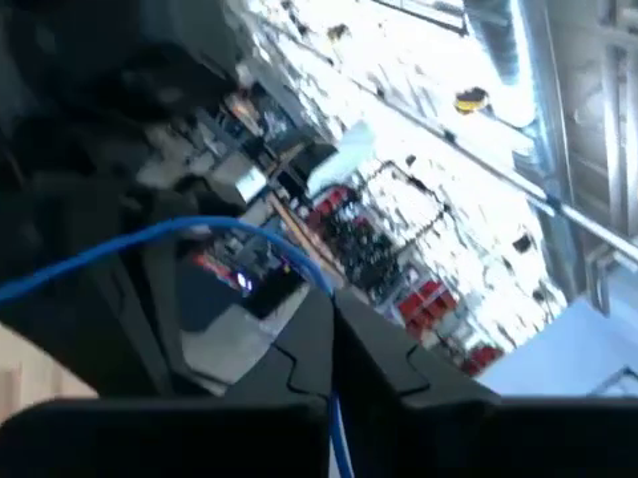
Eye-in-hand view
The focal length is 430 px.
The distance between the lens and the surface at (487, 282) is 4.70 m.
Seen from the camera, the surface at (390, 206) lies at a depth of 4.11 m.
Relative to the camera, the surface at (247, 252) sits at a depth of 3.62 m.
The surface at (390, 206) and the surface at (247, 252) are 1.43 m apart.
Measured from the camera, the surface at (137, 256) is 0.13 m away.
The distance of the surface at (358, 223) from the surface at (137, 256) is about 3.85 m.
